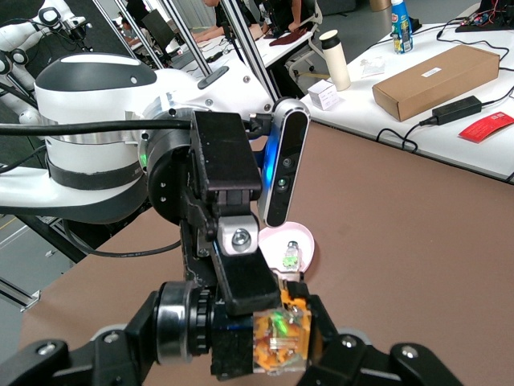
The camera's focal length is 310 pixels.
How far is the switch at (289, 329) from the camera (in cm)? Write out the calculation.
Physical size ~ 2.4 cm
Edges: (253, 329), (310, 330)
Size in the image = sqrt((310 - 253)**2 + (330 - 329)**2) = 57 px
Depth = focal length * physical size / size in the image = 310 * 2.4 / 57 = 13.1 cm
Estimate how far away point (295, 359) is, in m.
0.129
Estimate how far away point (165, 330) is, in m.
0.124
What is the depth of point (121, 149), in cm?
27.9
